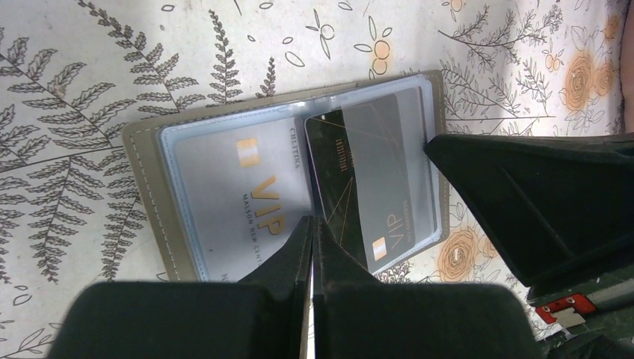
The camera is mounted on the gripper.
[INFO] distance point <571, 340> to the open card holder located at <144, 197> (inches): 16.4
[INFO] distance the silver card located at <239, 186> to the black card located at <329, 179> (inches): 1.6
[INFO] distance point <582, 300> to point <401, 29> (inches): 5.6
